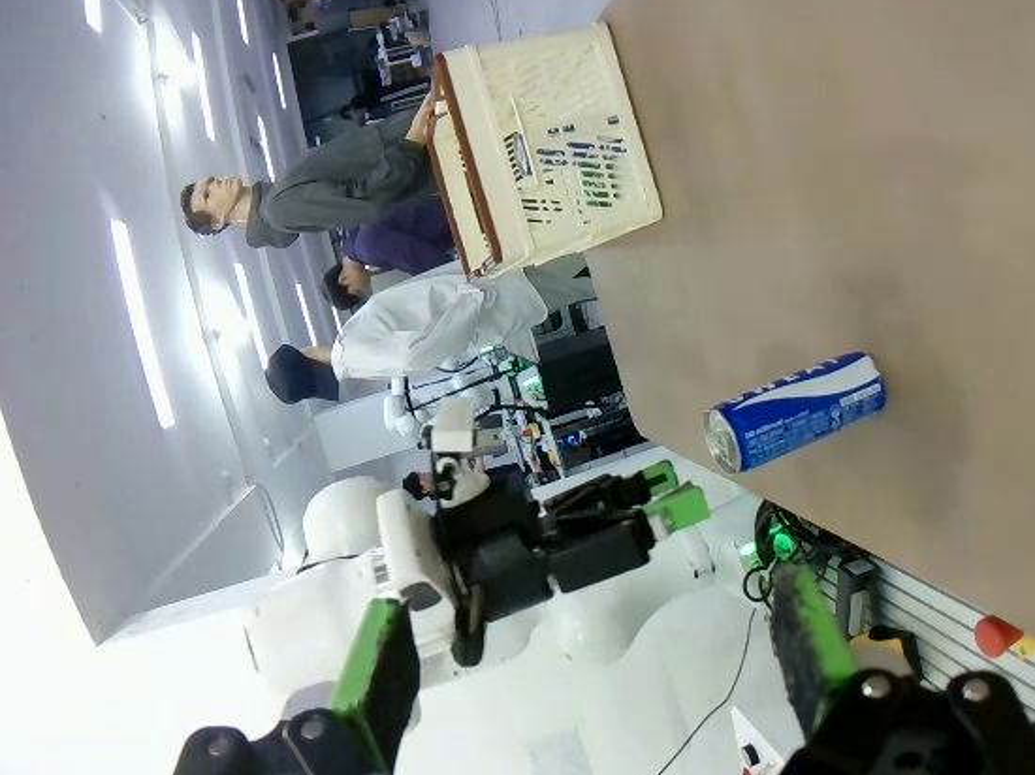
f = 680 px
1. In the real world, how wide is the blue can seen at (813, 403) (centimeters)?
5.0 centimeters
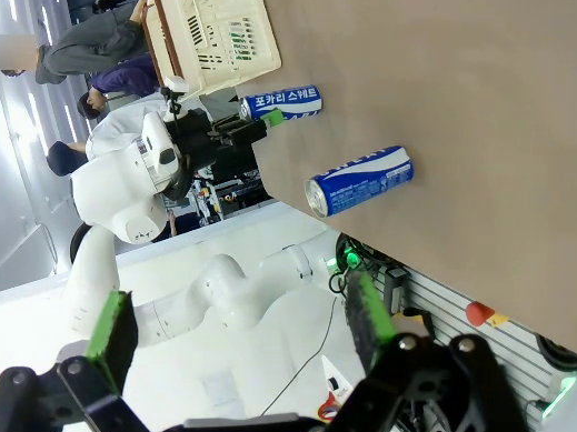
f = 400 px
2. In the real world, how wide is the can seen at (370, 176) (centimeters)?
5.0 centimeters
